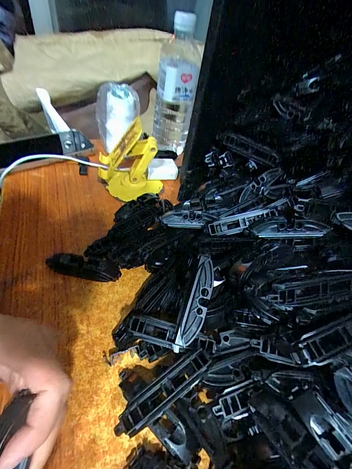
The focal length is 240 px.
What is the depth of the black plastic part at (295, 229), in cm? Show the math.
Endpoints: (251, 229), (330, 229)
Real size ≈ 8.0 cm
Apparent size = 330 - 251 = 79 px
Distance = focal length * real size / apparent size = 240 * 8.0 / 79 = 24.3 cm
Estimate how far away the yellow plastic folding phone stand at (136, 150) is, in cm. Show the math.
Endpoints: (136, 118), (135, 199)
Real size ≈ 12.2 cm
Apparent size = sqrt((136 - 135)^2 + (199 - 118)^2) = 81 px
Distance = focal length * real size / apparent size = 240 * 12.2 / 81 = 36.1 cm
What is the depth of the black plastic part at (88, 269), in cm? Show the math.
Endpoints: (45, 259), (121, 274)
Real size ≈ 8.5 cm
Apparent size = sqrt((121 - 45)^2 + (274 - 259)^2) = 77 px
Distance = focal length * real size / apparent size = 240 * 8.5 / 77 = 26.5 cm
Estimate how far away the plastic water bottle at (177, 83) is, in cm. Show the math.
Endpoints: (188, 12), (165, 151)
Real size ≈ 25.2 cm
Apparent size = sqrt((188 - 165)^2 + (151 - 12)^2) = 141 px
Distance = focal length * real size / apparent size = 240 * 25.2 / 141 = 42.9 cm
